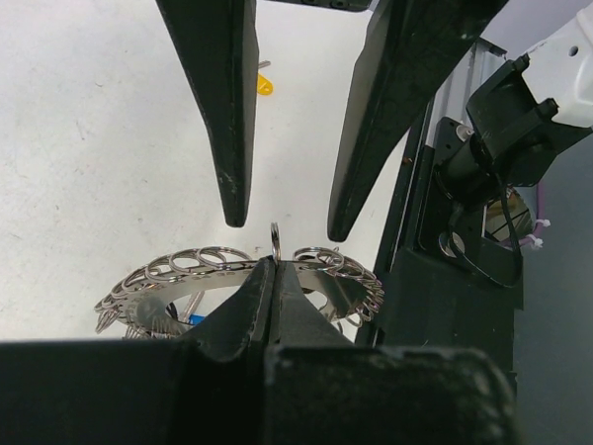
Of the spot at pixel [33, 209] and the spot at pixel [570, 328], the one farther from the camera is the spot at pixel [570, 328].
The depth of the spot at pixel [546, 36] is 0.562 meters.
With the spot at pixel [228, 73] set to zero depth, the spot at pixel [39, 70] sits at 0.268 meters.
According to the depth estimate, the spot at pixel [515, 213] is 0.453 meters from the camera.
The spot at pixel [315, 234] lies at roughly 0.365 meters from the camera.
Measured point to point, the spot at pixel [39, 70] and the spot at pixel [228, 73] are 0.368 meters apart.
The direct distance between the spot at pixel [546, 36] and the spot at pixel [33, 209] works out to 0.677 meters.
